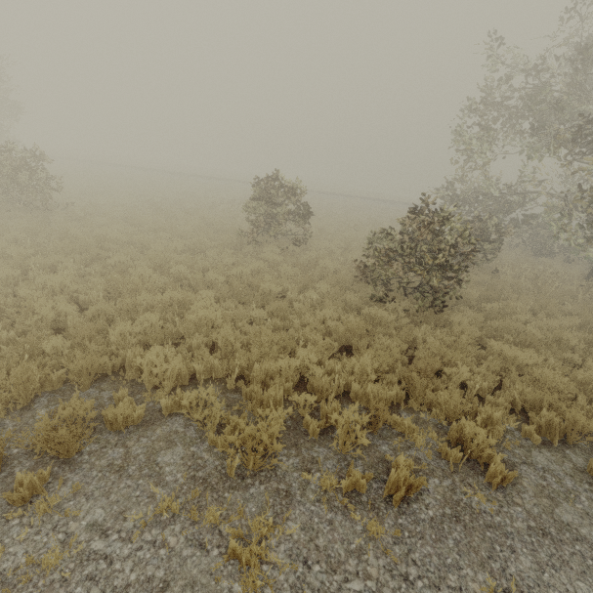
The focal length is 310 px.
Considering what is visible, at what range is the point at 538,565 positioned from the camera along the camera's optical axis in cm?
329

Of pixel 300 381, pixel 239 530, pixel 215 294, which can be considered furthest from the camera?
pixel 215 294

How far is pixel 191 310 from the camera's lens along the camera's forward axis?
22.9 ft

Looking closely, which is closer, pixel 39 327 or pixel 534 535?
pixel 534 535

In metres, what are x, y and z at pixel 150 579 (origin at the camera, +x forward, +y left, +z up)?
(2.81, 1.31, -2.54)

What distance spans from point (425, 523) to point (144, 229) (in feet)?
46.2

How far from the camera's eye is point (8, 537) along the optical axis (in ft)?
9.75

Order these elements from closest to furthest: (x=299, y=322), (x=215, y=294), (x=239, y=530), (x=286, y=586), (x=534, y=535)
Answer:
(x=286, y=586), (x=239, y=530), (x=534, y=535), (x=299, y=322), (x=215, y=294)

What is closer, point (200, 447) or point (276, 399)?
point (200, 447)

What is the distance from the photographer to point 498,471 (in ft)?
13.3

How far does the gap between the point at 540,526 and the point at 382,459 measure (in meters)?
1.87

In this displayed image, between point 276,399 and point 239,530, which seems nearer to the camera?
point 239,530

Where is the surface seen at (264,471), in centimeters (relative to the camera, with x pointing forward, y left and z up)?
(391, 40, -219)

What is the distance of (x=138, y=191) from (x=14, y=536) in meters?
24.8

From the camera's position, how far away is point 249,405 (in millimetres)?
4833

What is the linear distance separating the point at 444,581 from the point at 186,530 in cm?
259

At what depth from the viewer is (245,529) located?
10.8 feet

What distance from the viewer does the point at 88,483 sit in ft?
11.6

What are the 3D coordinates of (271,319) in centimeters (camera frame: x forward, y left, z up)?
(776, 63, -58)

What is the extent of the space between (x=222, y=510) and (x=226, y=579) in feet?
2.07

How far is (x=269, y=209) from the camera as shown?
12.5 meters

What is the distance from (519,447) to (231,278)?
7.53 metres

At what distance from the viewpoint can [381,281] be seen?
11.1m
